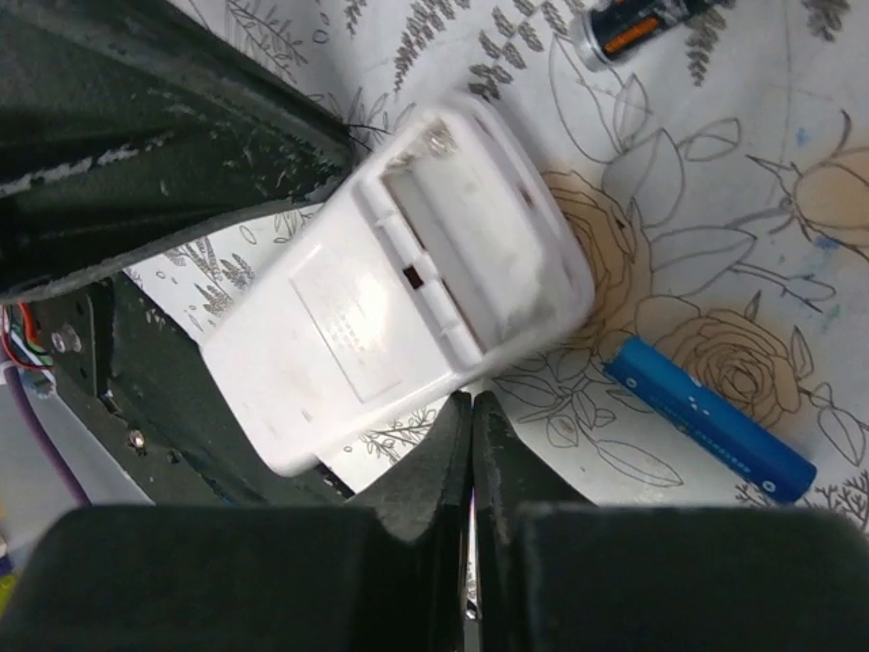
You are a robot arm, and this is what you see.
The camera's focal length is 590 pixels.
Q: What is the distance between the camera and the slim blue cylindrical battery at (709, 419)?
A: 11.1cm
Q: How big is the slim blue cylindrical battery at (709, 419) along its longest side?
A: 4.2cm
